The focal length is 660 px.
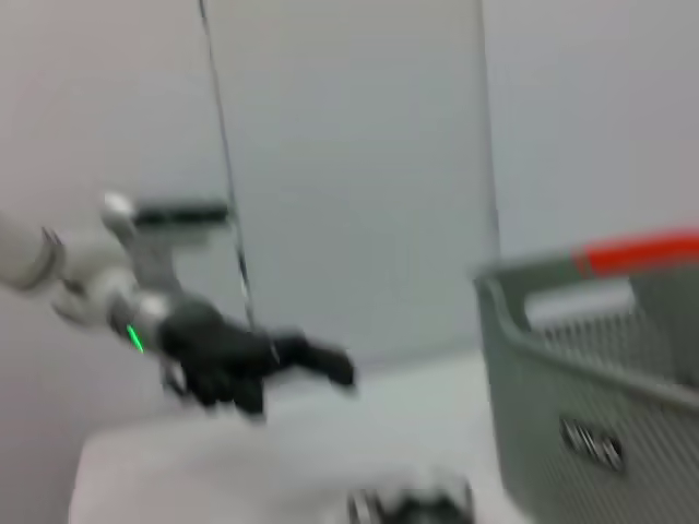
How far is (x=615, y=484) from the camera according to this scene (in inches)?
15.23

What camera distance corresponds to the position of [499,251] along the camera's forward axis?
3.122 ft

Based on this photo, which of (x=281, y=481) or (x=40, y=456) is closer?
(x=281, y=481)

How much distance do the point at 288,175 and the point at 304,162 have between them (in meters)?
0.026

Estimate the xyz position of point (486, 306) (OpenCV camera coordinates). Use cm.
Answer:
(9.8, 3.2, 50.0)

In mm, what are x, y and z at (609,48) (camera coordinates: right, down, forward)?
(347, -296, 916)

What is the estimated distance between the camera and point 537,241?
918 millimetres

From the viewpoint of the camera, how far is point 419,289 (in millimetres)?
927

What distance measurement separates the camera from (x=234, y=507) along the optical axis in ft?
1.904

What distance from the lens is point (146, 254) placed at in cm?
59.4

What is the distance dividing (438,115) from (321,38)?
0.184 metres

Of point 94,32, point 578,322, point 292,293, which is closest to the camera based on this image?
point 578,322

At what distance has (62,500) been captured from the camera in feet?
2.768

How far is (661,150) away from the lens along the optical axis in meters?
0.961

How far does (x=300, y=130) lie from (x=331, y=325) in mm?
263

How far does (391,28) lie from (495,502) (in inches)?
23.59

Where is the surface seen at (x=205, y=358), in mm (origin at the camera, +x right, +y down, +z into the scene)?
(-111, 69, 487)

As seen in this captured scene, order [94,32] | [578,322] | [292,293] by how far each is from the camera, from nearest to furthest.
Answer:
[578,322]
[94,32]
[292,293]

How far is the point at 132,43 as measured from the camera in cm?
78.1

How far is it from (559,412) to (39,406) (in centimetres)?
65.4

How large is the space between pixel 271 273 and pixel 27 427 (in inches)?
13.79

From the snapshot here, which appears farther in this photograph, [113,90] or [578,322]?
[113,90]

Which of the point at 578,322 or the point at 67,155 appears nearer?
the point at 578,322
